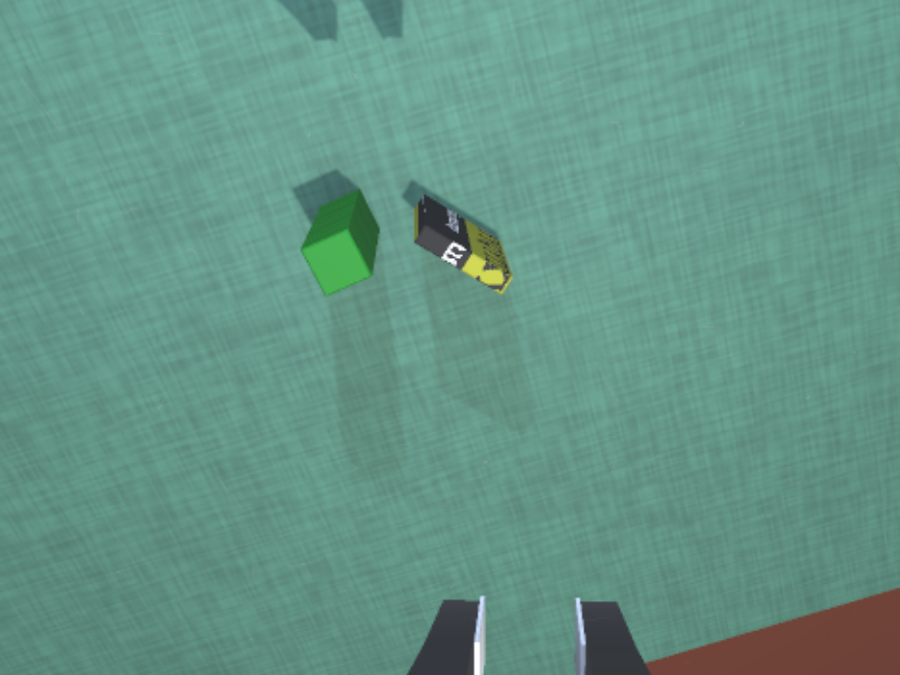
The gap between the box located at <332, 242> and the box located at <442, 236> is 2.1 centimeters.
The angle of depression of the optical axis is 68°.
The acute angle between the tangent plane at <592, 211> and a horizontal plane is 0°.
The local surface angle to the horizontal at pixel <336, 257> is 0°.
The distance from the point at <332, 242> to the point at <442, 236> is 5.2 centimeters.
